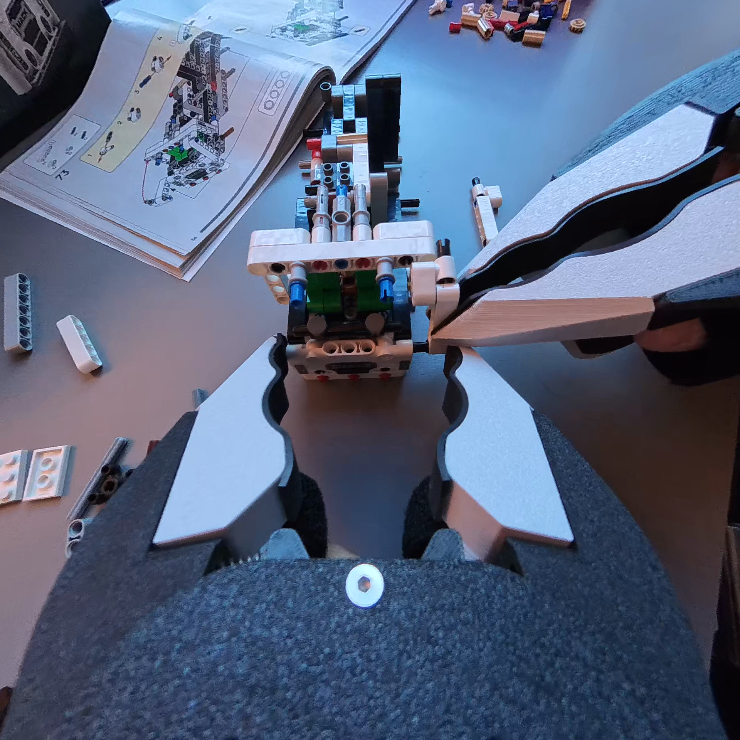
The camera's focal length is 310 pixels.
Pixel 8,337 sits 17.2 centimetres from the camera.
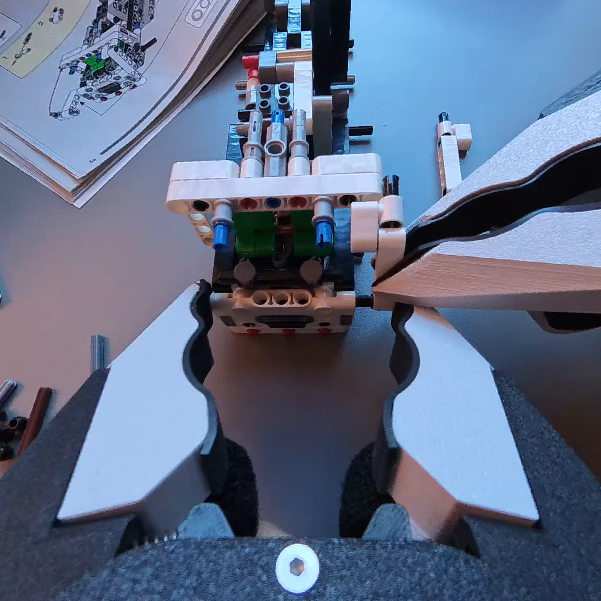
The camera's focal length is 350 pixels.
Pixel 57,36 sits 25.2 centimetres from the camera.
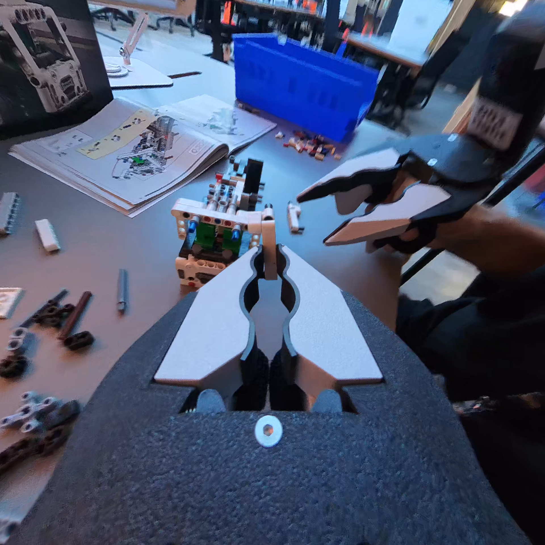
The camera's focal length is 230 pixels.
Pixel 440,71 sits 250.6 centimetres from the camera.
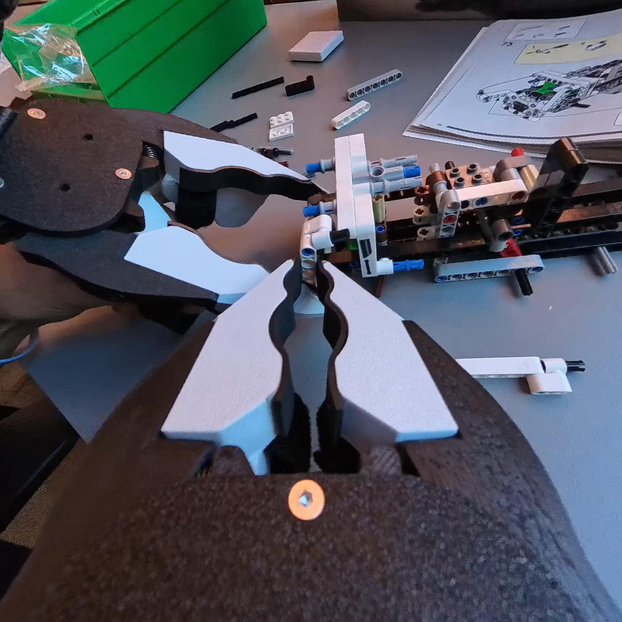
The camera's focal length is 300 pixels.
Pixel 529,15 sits 27.1 centimetres from the camera.
